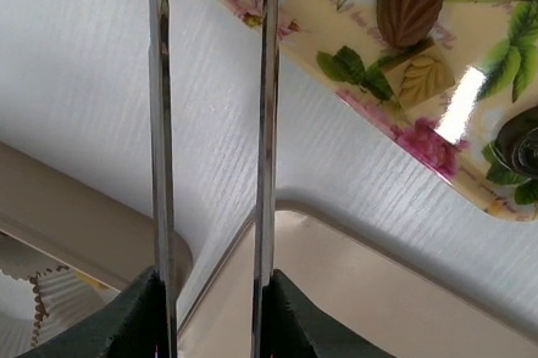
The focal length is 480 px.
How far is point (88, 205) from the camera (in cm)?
24.1
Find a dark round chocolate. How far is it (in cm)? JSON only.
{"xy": [536, 145], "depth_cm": 18.5}
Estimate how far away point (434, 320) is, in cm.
24.5
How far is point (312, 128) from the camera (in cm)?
21.6
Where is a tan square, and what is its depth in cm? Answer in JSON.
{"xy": [420, 76], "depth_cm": 18.0}
